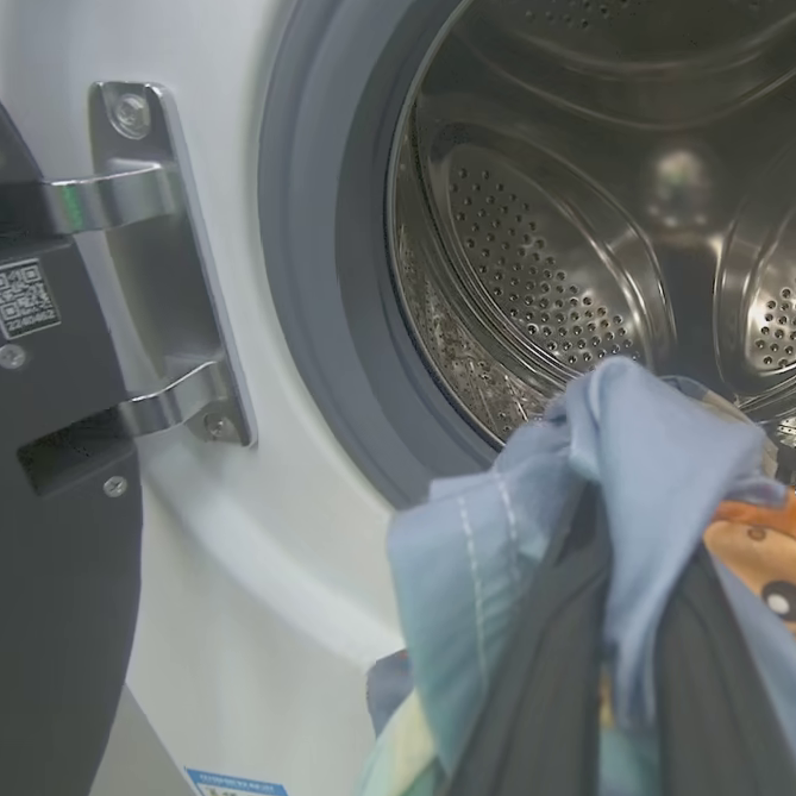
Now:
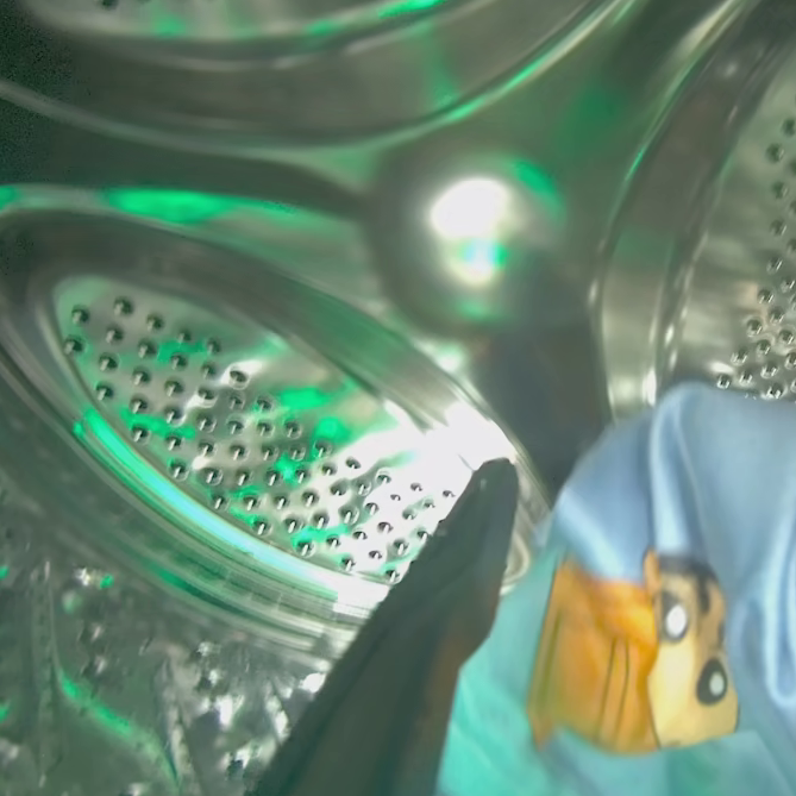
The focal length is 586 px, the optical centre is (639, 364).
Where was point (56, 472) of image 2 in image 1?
[432, 252]
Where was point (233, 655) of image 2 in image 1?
[491, 371]
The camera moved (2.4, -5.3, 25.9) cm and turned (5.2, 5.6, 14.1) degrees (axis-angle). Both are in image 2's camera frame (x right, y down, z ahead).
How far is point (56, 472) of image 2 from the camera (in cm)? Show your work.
Match in image 1: (432, 252)
Lens distortion: too large to triangulate
Estimated depth ≈ 27.4 cm
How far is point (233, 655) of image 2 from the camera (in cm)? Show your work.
Match in image 1: (491, 371)
Lens distortion: too large to triangulate
Estimated depth ≈ 29.9 cm
